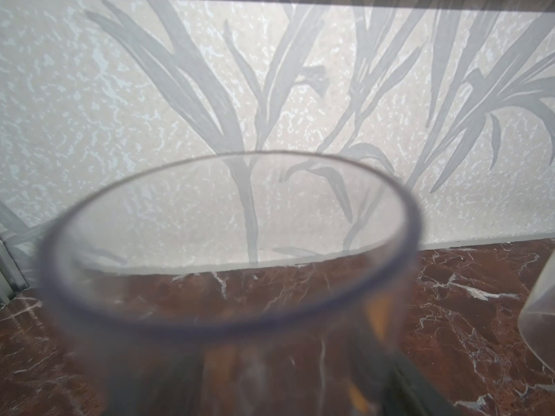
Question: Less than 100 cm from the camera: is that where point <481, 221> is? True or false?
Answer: True.

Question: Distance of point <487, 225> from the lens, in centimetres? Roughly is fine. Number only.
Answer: 47

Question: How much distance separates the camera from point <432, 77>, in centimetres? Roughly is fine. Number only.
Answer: 35

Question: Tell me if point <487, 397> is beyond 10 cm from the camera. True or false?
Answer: True.

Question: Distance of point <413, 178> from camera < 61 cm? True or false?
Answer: True.

